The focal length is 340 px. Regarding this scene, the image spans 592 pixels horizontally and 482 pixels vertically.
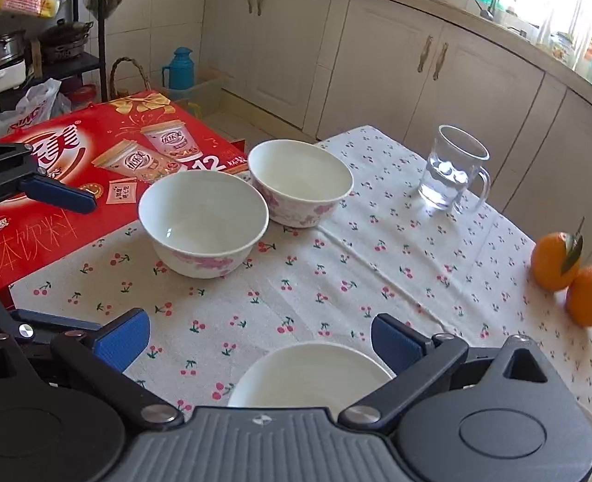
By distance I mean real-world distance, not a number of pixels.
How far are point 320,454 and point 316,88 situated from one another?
1466 mm

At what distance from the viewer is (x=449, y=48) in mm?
927

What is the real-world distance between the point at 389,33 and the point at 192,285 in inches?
45.43

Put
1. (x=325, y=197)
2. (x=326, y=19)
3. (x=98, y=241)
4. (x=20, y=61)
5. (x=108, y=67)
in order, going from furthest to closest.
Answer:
(x=108, y=67), (x=326, y=19), (x=20, y=61), (x=325, y=197), (x=98, y=241)

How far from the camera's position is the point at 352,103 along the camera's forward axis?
127.4 centimetres

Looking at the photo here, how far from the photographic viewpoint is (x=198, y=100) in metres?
1.521

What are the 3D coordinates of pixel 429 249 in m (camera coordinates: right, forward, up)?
(0.158, 0.386, -0.010)

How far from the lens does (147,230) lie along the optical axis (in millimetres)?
242

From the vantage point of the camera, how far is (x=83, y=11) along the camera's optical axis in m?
1.005

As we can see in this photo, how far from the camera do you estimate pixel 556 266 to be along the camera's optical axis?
1.168 ft

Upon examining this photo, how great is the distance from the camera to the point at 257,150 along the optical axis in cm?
35.2

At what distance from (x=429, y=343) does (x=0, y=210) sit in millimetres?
457

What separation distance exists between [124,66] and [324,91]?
0.938 m

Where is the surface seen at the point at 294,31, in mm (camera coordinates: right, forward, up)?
(14, 1260, 876)

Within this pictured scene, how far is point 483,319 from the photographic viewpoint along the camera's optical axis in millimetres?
327

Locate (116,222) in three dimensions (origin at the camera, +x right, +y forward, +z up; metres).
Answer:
(-0.196, 0.340, 0.019)

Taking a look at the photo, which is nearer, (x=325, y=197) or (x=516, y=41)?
(x=325, y=197)

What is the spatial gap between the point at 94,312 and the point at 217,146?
32.2 cm

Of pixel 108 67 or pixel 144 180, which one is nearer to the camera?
pixel 144 180

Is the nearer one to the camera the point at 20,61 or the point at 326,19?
the point at 20,61

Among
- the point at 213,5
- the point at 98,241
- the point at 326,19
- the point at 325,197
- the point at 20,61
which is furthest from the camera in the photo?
the point at 213,5

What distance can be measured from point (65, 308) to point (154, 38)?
1640 millimetres

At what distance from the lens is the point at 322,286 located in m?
0.314
